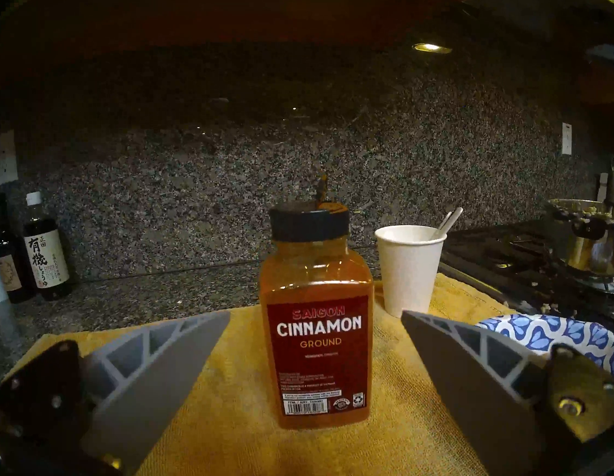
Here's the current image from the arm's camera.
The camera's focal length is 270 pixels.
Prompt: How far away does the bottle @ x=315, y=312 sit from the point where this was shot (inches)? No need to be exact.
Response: Somewhere near 6 in.

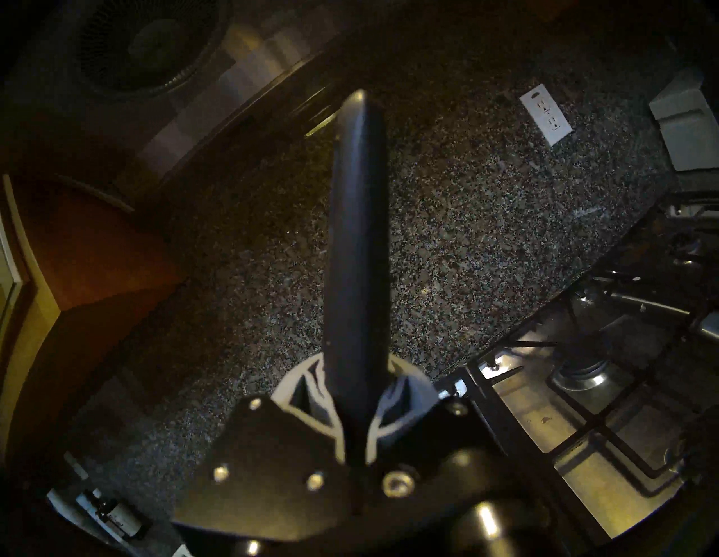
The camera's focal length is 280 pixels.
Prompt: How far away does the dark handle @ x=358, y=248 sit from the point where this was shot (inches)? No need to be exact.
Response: Somewhere near 3 in.

